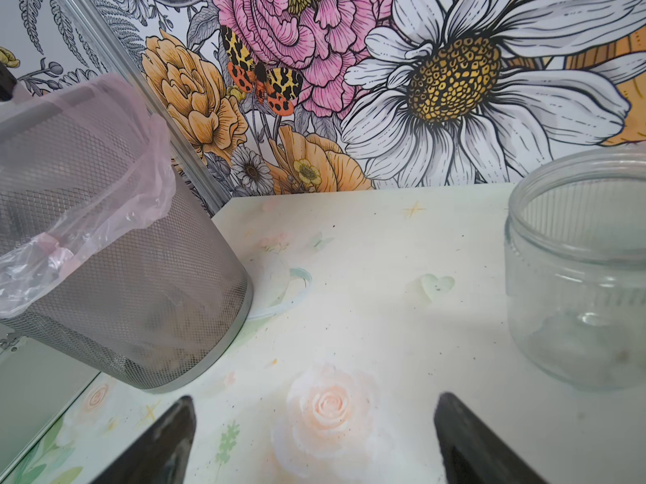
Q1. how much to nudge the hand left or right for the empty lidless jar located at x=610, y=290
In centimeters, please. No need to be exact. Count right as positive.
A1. +13

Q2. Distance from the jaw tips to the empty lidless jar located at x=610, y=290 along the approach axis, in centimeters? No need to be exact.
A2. 4

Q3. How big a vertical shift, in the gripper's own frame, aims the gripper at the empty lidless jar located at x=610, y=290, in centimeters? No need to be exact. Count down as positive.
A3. -2

